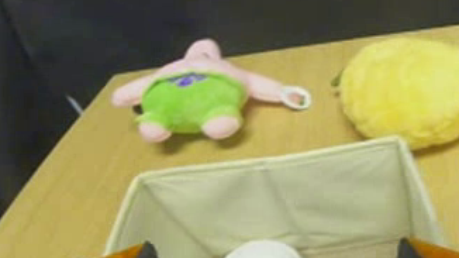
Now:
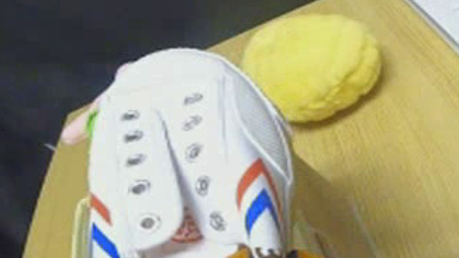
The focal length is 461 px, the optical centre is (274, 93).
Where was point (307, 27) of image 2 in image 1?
[433, 52]
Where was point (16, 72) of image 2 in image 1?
[81, 14]
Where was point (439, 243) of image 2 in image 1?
out of view
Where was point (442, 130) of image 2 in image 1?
out of view
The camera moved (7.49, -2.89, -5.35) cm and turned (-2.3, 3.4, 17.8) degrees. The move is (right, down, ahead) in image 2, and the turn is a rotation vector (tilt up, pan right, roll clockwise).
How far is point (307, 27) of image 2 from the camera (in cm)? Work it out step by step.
Match in image 1: (433, 52)
Lens distortion: too large to triangulate
Estimated depth ≈ 50.8 cm
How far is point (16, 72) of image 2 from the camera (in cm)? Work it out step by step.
Match in image 1: (81, 14)
Lens distortion: too large to triangulate
Estimated depth ≈ 89.3 cm
